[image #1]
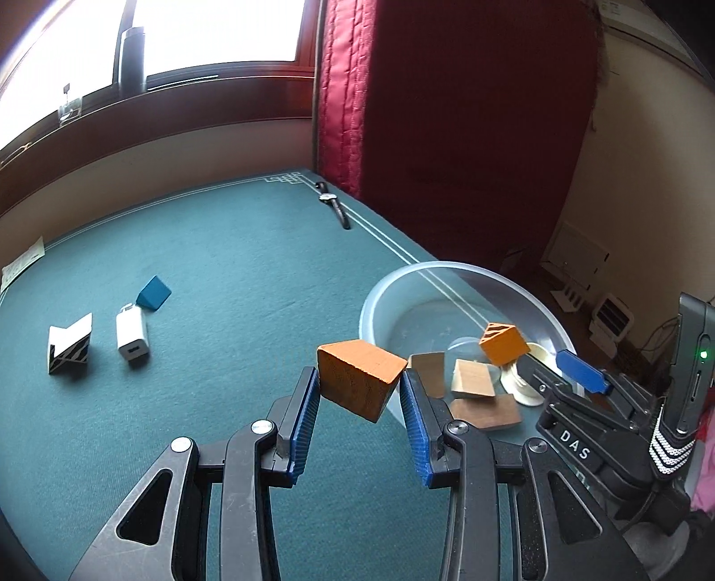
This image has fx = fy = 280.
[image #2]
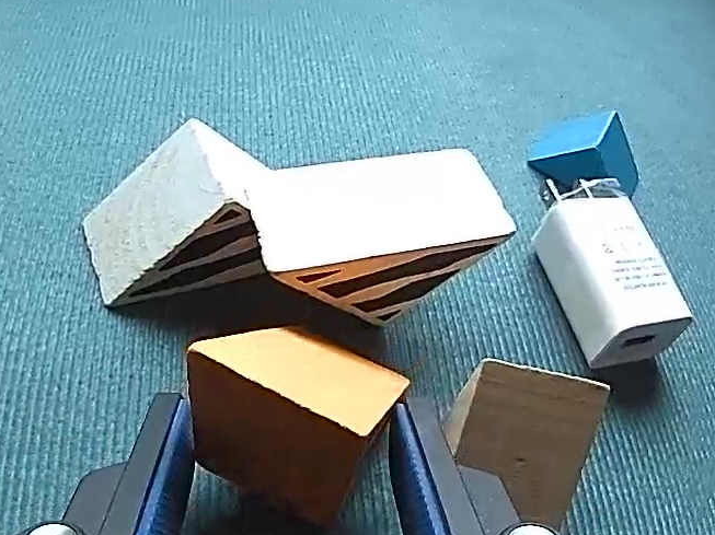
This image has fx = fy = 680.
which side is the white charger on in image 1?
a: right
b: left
b
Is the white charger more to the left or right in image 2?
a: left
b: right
b
